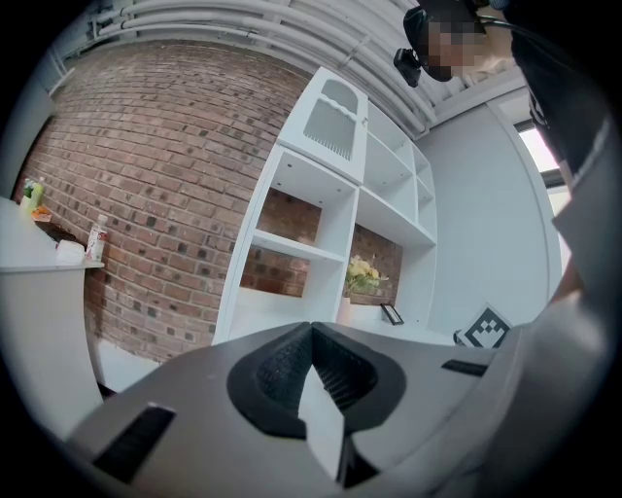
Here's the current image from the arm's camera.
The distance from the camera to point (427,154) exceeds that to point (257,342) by 111 cm.
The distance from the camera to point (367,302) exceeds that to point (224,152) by 32 cm.
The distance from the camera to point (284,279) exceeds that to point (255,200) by 33 cm.
